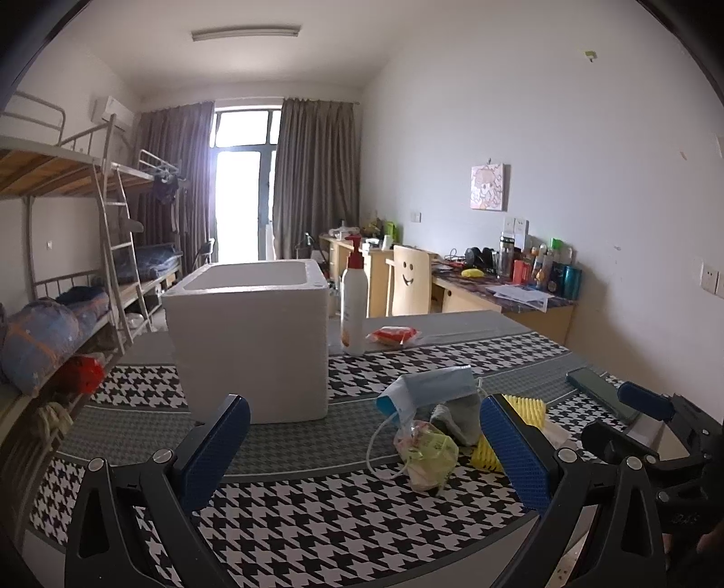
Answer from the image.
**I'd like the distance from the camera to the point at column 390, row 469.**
It's roughly 24.5 centimeters from the lens.

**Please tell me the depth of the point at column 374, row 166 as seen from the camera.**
Roughly 305.5 centimeters.

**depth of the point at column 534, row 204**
Close to 118.0 centimeters.

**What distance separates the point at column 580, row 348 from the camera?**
Approximately 100.4 centimeters.

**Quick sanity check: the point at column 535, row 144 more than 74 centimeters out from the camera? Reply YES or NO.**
YES

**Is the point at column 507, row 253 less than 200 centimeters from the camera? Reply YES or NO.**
YES

